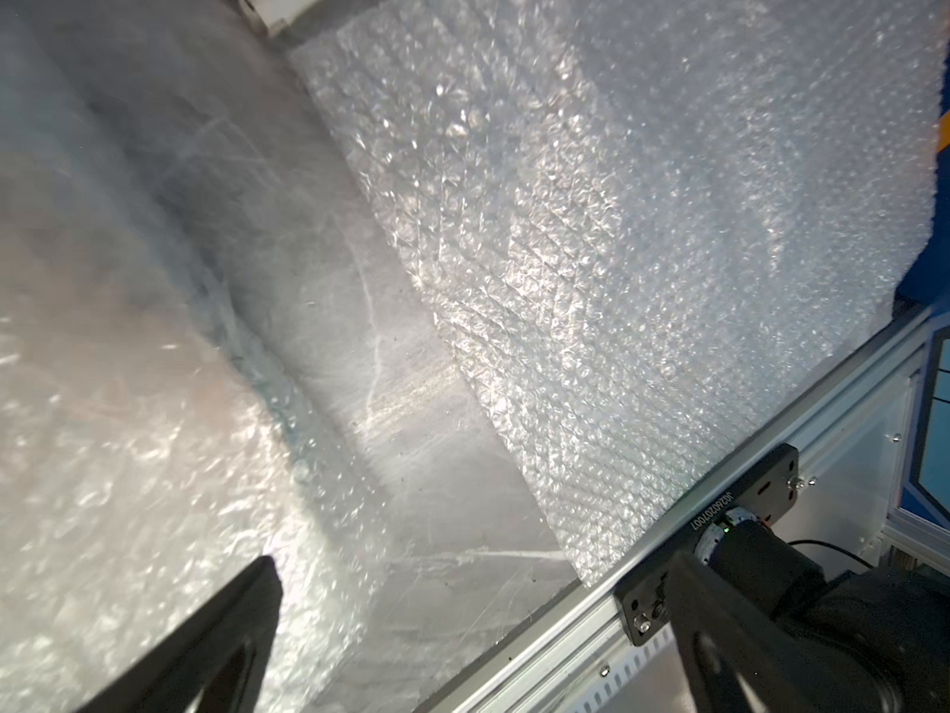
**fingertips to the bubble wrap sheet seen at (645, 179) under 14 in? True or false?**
True.

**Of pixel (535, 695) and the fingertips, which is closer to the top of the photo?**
The fingertips.

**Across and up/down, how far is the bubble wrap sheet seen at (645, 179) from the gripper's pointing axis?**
3.2 in right and 2.8 in up.

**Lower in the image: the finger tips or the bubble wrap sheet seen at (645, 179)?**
The finger tips.

